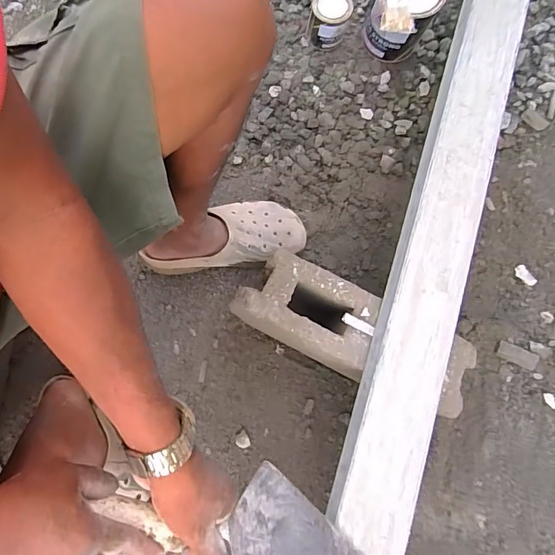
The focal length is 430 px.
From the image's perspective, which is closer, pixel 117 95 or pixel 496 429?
pixel 117 95

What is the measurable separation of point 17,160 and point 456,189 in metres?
0.516

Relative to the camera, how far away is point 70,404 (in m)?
0.603

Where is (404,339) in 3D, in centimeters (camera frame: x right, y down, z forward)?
(14.3, 6.8, 54.1)

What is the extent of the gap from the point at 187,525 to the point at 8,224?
284mm

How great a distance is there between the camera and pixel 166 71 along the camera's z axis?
0.318 meters

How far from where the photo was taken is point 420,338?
0.543 metres

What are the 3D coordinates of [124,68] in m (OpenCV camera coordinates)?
(-0.122, -0.166, 0.316)

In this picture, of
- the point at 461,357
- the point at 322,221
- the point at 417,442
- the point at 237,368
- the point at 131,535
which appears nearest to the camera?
the point at 131,535

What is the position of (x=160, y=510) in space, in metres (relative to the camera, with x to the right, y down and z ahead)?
(-0.100, 0.190, 0.373)

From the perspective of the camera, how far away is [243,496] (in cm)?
43.1

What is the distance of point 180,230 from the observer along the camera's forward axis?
64.1 centimetres

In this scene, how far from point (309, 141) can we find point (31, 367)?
62.4cm

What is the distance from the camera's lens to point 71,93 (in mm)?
325

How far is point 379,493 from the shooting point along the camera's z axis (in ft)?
1.702

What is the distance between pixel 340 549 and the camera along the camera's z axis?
18.96 inches

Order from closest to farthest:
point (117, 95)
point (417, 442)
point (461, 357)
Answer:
point (117, 95), point (417, 442), point (461, 357)

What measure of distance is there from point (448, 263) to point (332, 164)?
1.121 feet

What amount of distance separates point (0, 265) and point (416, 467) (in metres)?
0.473

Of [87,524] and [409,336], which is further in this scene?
[409,336]

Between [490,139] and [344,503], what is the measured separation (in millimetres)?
484

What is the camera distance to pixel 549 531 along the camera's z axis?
2.395 feet

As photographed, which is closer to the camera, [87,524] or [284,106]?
[87,524]
